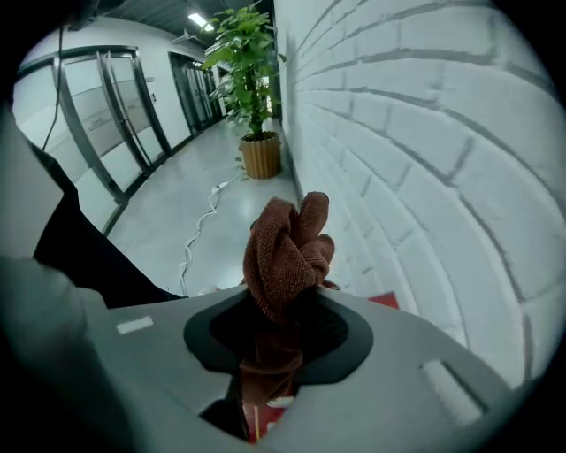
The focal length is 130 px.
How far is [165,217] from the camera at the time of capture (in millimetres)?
1057

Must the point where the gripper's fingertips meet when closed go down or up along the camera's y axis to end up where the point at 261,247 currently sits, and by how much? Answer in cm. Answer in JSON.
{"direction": "up", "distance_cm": 3.9}

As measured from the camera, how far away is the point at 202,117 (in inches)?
127.44

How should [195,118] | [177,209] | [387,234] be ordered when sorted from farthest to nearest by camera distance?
[195,118]
[177,209]
[387,234]

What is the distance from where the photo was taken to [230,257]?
76.7 cm

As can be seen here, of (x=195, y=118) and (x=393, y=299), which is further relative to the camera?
(x=195, y=118)

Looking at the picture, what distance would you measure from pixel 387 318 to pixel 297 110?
1069 millimetres

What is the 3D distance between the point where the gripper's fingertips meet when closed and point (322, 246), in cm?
5.4

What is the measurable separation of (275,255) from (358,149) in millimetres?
264

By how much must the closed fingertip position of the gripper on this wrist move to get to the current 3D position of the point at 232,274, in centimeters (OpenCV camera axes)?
(-27.8, 22.1, 59.5)

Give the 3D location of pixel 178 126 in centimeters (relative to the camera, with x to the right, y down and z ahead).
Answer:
(-264.1, -250.5, 238.7)

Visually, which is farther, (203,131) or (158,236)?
(203,131)

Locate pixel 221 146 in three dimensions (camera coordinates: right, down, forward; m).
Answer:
(-1.127, -1.466, 2.120)

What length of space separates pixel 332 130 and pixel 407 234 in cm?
33.1

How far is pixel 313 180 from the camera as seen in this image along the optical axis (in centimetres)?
58.2

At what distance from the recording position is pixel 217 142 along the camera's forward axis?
7.609 ft

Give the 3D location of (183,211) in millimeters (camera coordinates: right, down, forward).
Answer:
(-930, -142, 1080)

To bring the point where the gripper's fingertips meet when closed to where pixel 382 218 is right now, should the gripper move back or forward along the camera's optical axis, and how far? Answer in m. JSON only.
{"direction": "forward", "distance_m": 0.078}

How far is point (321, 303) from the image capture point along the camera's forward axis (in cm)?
7.5

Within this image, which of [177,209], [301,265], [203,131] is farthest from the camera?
[203,131]

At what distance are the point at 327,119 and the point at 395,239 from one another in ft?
1.258

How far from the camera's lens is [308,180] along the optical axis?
68.2cm

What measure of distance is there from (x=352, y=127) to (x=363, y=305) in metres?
0.315

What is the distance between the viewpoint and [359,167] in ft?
0.753

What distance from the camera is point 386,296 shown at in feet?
0.334

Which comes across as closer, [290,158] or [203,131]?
[290,158]

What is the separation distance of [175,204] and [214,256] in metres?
0.873
